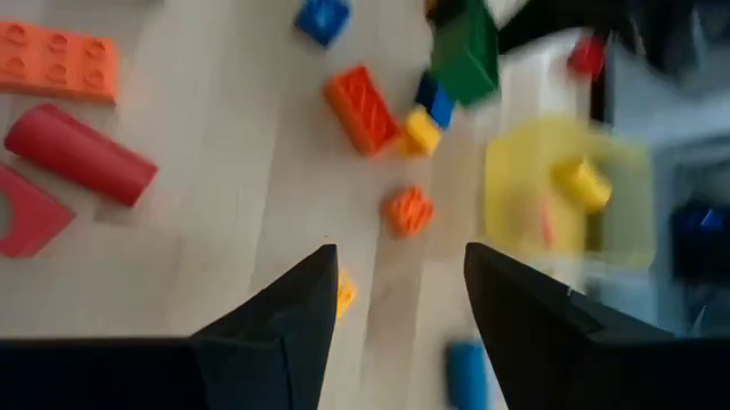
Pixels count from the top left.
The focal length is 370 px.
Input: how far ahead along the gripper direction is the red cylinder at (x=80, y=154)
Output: The remaining forward travel before the fingers are even with the red cylinder at (x=80, y=154) is 86 mm.
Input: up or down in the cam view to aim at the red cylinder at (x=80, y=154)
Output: To line up on the red cylinder at (x=80, y=154), the camera view shows the gripper should go up.
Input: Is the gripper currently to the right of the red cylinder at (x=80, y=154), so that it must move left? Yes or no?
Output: Yes
